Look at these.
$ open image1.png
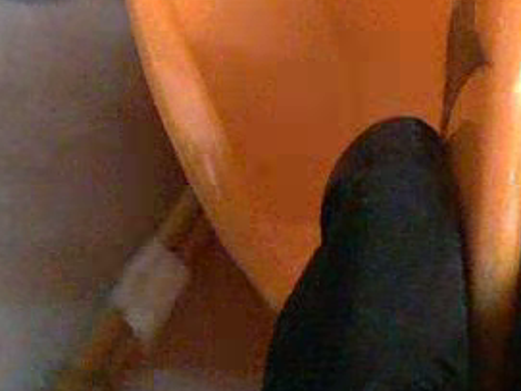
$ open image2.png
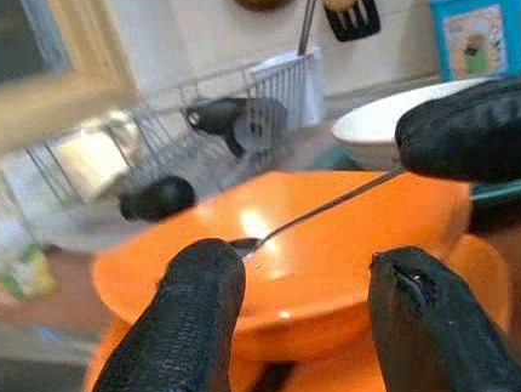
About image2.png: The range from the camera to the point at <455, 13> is 0.60 m.
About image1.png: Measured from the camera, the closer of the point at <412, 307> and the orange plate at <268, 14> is the point at <412, 307>.
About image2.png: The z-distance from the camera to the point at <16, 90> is 0.66 m.
